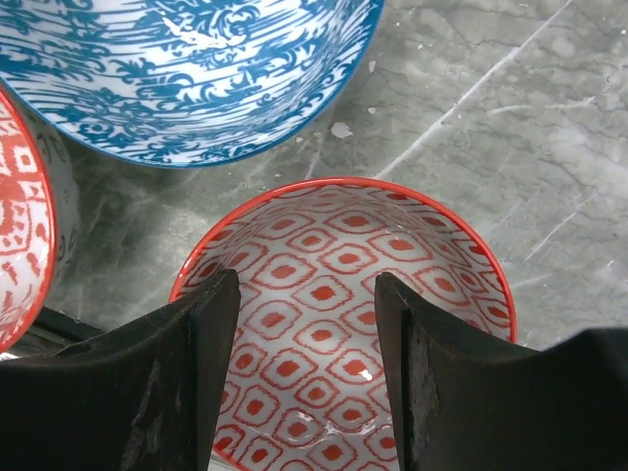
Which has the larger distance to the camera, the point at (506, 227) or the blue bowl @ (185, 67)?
The point at (506, 227)

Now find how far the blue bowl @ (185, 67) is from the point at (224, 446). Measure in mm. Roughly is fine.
141mm

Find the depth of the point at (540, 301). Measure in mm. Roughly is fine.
188mm

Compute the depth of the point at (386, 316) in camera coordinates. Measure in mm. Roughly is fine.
126mm

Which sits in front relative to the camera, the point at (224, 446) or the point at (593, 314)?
The point at (224, 446)

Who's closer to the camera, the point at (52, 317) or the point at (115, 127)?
The point at (115, 127)

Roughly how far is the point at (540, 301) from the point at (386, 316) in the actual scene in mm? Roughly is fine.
107mm

